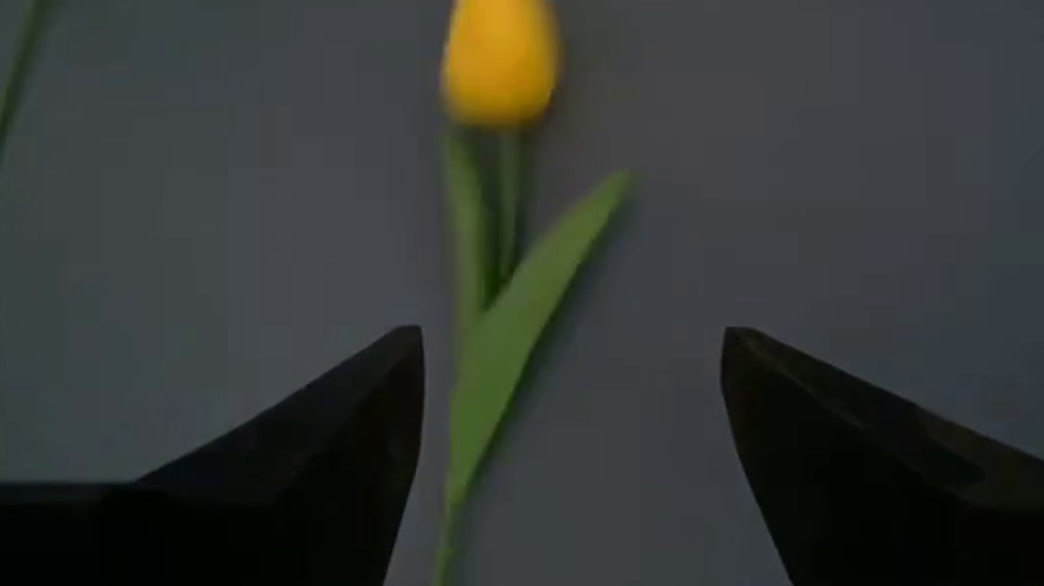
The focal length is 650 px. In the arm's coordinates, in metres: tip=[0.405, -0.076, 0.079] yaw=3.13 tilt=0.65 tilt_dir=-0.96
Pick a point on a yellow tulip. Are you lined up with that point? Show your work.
Yellow tulip: pixel (498, 38)
Spot straight below the gripper: (675, 349)
Offset right in the picture ≈ -0.042 m
Offset up in the picture ≈ 0.088 m
Picture right, in the arm's axes = (cos(yaw), sin(yaw)) = (cos(3.13), sin(3.13)) = (-1.000, 0.012)
Picture up, in the arm's axes = (-sin(yaw), cos(yaw)) = (-0.012, -1.000)
Move = offset right × picture right + offset up × picture up = -0.042 × (-1.000, 0.012) + 0.088 × (-0.012, -1.000) = (0.041, -0.089) m
New position = tip + move = (0.405, -0.076) + (0.041, -0.089) = (0.446, -0.165) m
Distance to move = √(0.041² + (-0.089)²) = 0.098 m
Lined up (within 0.02 m)? 0.098 ≥ 0.02, so no
